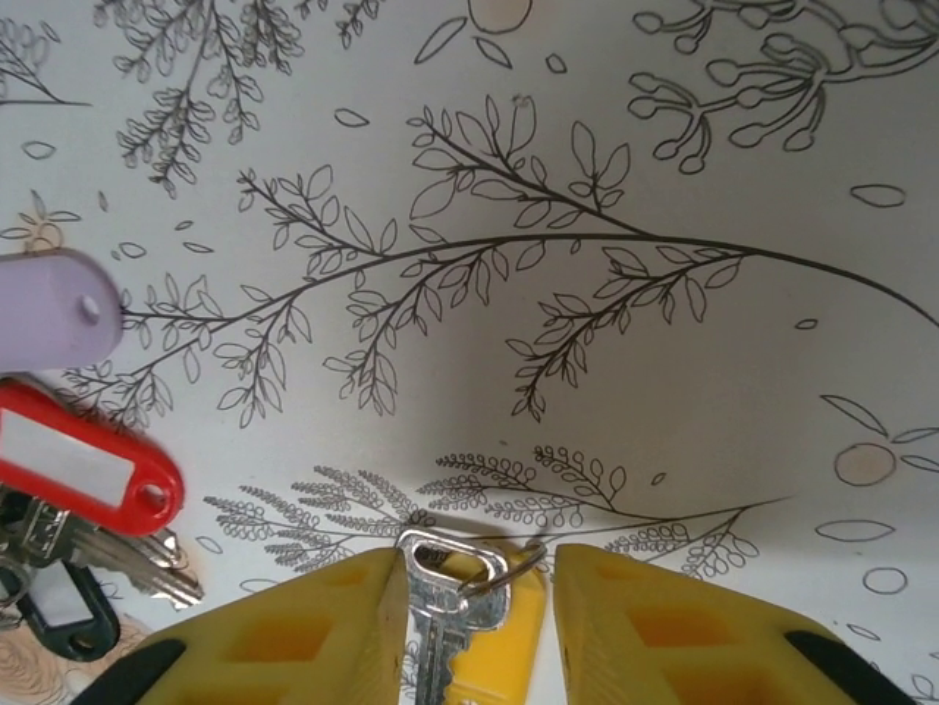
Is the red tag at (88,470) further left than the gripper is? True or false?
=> true
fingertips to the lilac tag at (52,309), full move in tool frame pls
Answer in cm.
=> left: 8.6 cm, up: 3.1 cm, forward: 3.8 cm
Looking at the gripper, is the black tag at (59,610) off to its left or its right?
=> left
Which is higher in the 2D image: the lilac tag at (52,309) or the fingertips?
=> the lilac tag at (52,309)
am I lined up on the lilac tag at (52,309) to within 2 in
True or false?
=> false
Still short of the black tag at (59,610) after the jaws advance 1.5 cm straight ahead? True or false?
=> true
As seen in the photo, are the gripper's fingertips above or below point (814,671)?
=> above
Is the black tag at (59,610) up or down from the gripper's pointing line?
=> down
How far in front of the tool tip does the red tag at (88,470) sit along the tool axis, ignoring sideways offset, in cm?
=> roughly 3.1 cm
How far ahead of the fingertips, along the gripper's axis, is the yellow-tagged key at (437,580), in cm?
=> roughly 1.4 cm
